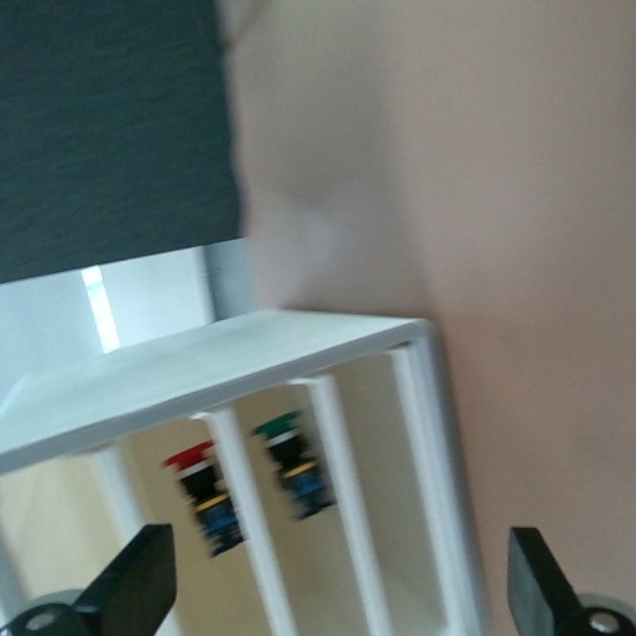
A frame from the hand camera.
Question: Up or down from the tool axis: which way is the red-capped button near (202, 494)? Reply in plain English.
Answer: In gripper coordinates, pointing straight at the red-capped button near (202, 494) requires the gripper to move down.

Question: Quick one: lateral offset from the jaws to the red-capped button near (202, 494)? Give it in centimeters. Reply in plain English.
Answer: To be in line with the red-capped button near (202, 494), the fingertips should slide 11.3 centimetres to the left.

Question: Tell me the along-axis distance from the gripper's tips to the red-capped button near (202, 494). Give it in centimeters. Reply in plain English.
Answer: The remaining forward travel before the fingers are even with the red-capped button near (202, 494) is 22.9 centimetres.

